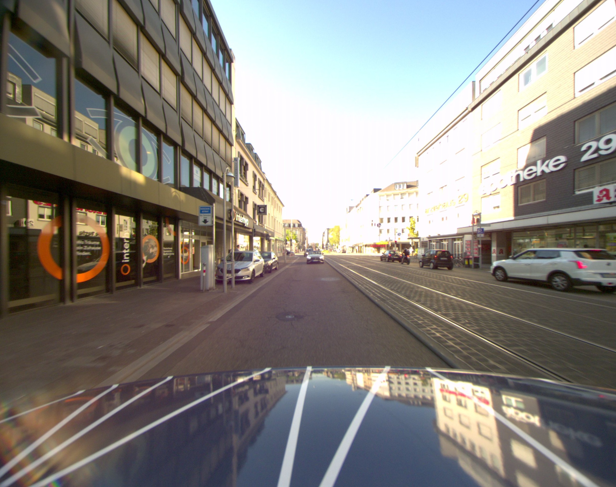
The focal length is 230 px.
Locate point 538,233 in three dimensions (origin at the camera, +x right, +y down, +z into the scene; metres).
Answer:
(20.02, -0.86, 19.95)

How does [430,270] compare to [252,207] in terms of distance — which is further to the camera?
[252,207]

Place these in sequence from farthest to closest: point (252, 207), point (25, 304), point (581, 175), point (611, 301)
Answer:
point (252, 207), point (581, 175), point (611, 301), point (25, 304)

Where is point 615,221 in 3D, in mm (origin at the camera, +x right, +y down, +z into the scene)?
(15166, -1093, 11345)

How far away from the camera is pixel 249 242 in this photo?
23853 millimetres

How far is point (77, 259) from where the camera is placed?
663 cm

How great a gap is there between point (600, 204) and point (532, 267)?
25.1 ft

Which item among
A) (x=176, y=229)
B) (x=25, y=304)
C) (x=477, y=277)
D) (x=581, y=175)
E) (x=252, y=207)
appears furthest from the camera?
(x=252, y=207)

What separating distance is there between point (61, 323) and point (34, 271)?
219 centimetres

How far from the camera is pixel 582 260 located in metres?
7.64

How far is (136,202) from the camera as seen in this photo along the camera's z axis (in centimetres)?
676

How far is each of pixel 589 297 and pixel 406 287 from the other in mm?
5807

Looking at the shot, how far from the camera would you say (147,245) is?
9.41 metres

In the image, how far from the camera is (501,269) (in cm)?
1066

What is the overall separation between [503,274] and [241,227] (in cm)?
1519

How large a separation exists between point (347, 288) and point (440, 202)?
2639 centimetres

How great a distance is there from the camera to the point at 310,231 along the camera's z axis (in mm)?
72601

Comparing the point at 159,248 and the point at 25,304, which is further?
the point at 159,248

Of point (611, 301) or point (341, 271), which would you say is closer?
point (611, 301)

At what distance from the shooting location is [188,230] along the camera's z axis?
49.7ft

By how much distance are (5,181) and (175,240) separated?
771cm

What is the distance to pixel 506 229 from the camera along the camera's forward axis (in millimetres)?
17771

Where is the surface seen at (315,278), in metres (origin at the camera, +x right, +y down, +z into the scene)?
(0.43, 2.03, 13.09)
